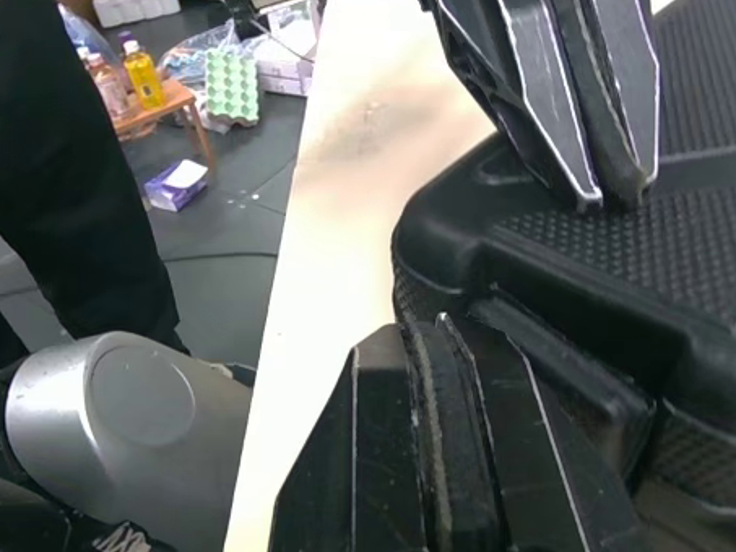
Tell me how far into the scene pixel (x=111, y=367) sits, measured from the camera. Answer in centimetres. Close to 30.0 cm.
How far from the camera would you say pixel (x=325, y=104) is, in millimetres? About 252 mm from the camera.
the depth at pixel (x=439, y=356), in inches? 3.0 in.
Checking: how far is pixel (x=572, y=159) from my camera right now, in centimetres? Around 9.7 cm.
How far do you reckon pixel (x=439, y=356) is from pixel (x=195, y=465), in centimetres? 26.6 cm
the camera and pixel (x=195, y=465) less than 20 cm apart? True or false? False
